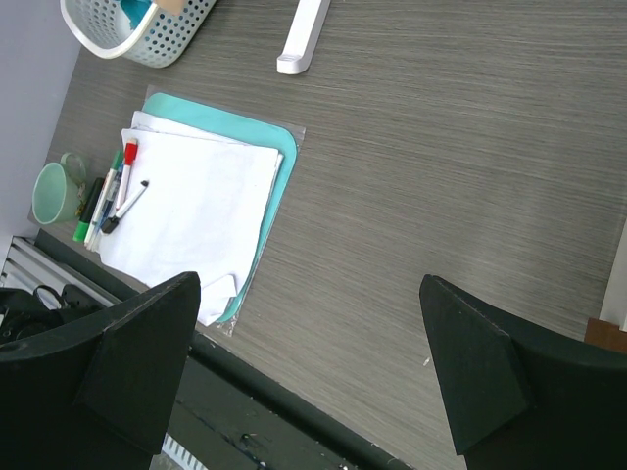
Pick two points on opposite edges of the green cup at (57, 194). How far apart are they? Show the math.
Actual size ≈ 10.7 cm
Endpoints: (53, 222), (65, 153)
Apparent size = sqrt((65 - 53)^2 + (222 - 153)^2) = 70 px
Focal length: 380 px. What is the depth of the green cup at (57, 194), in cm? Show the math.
Distance from the camera = focal length * actual size / apparent size = 380 * 10.7 / 70 = 58.1 cm
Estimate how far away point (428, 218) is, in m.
0.369
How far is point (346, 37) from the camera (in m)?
0.436
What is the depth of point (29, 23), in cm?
63.9
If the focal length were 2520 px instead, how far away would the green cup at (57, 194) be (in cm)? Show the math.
Distance from the camera = focal length * actual size / apparent size = 2520 * 10.7 / 70 = 385.2 cm
